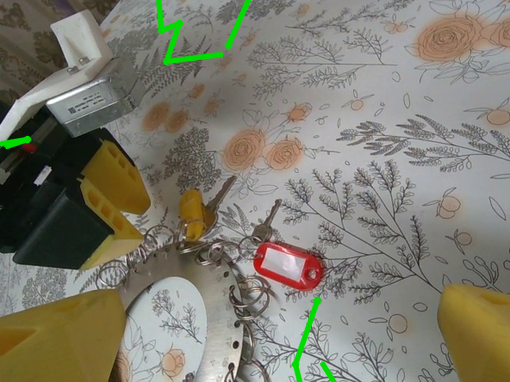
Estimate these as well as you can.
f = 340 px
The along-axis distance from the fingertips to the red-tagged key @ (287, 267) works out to 9.6cm.
